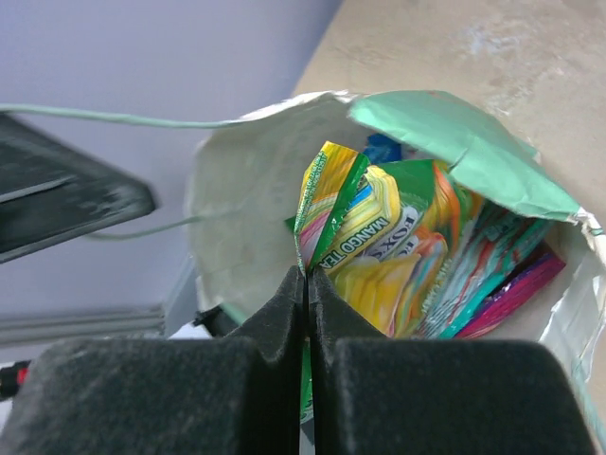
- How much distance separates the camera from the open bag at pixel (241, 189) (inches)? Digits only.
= 10.3
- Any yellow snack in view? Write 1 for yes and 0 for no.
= 1
